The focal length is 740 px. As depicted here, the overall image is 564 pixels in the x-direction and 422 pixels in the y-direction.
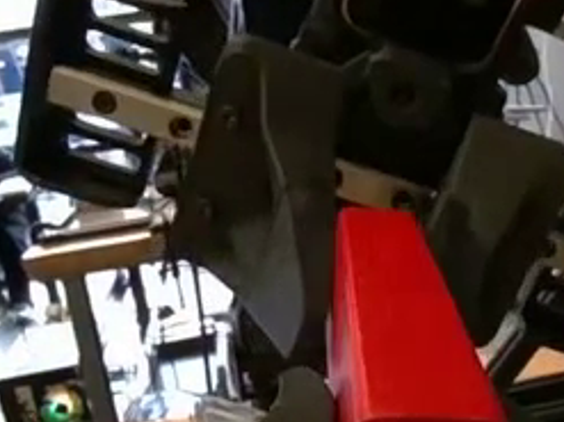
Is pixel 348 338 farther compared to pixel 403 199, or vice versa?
pixel 403 199

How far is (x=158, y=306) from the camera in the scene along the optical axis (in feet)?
10.914

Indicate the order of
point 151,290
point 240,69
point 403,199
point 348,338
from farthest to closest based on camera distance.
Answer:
point 151,290 → point 403,199 → point 240,69 → point 348,338

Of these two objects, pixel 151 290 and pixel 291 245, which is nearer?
pixel 291 245

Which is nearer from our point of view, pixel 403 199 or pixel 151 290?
pixel 403 199

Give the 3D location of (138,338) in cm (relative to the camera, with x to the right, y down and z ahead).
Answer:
(-57.3, 51.5, 295.1)

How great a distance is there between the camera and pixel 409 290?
104mm

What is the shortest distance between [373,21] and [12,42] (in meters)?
4.023

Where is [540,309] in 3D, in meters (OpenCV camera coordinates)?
(0.076, 0.029, 0.212)

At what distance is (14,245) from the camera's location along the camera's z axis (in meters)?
3.823

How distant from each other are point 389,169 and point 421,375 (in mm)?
126

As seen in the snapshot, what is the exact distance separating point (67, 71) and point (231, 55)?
0.045 meters

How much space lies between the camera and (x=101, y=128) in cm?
21.0

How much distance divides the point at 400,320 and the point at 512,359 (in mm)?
543

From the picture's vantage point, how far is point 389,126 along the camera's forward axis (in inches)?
7.84

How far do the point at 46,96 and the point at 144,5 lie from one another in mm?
34

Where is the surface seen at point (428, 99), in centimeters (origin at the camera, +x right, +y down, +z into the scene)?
(4.0, -3.0, 20.1)

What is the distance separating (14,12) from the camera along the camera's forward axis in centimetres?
388.5

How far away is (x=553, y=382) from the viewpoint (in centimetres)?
65.1

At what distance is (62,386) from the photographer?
2034mm

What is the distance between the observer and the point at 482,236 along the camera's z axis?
0.520ft

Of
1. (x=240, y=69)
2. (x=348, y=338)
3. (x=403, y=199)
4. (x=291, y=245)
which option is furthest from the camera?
(x=403, y=199)

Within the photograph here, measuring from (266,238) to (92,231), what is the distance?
1890 mm
